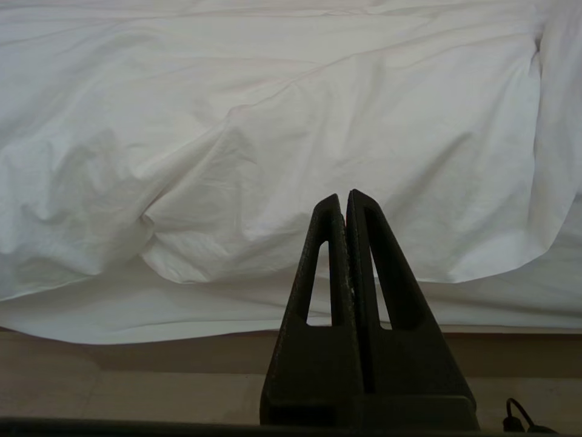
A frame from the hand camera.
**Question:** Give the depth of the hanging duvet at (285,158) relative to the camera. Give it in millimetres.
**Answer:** around 360 mm

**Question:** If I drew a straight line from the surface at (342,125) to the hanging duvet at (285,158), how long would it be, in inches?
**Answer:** around 2.3 in

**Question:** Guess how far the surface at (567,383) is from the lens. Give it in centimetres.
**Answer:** around 75.3 cm

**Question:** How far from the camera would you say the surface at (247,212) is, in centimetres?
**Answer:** around 35.9 cm

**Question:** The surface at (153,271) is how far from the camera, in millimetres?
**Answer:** around 421 mm

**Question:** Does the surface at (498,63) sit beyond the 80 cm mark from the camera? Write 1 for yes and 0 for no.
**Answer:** 0

